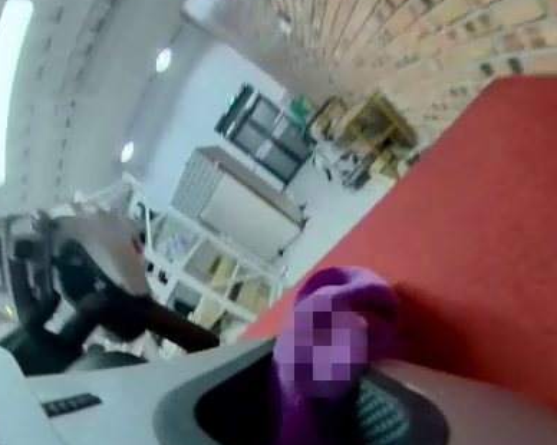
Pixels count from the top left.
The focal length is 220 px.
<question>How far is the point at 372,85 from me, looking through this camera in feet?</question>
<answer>Looks like 4 feet.</answer>
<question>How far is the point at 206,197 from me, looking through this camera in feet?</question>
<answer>Estimated at 9 feet.</answer>
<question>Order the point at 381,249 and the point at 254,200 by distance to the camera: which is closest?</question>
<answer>the point at 381,249</answer>
